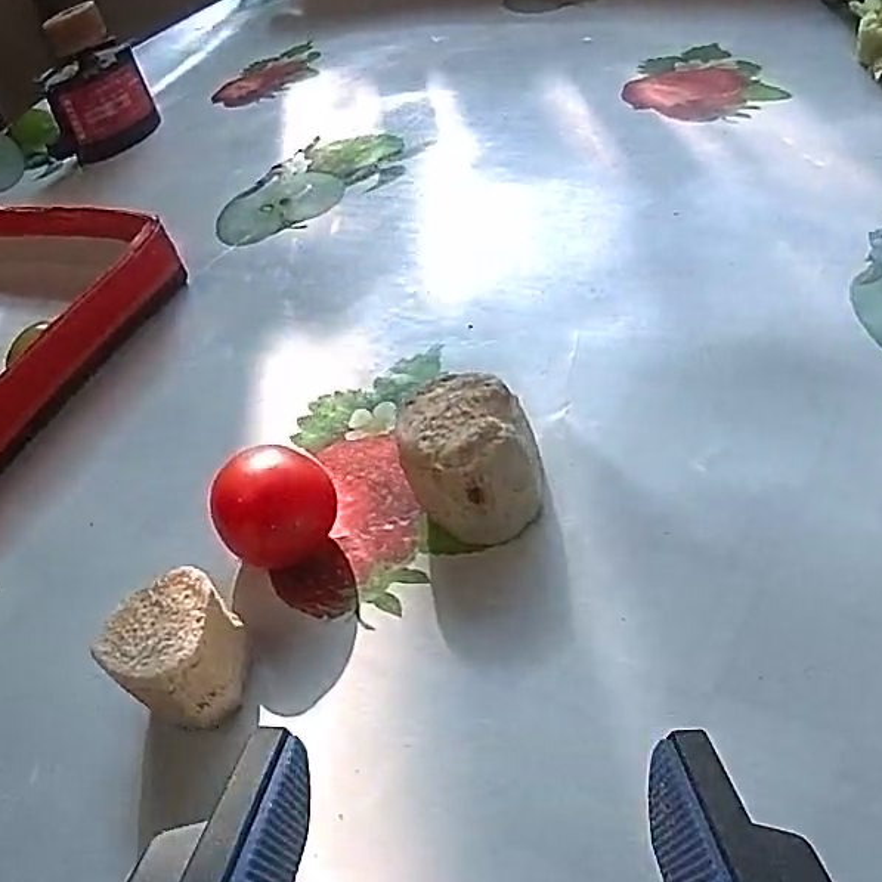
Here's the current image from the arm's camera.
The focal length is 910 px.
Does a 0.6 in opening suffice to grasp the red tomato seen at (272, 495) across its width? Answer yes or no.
No
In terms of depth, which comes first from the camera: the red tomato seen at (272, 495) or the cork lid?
The red tomato
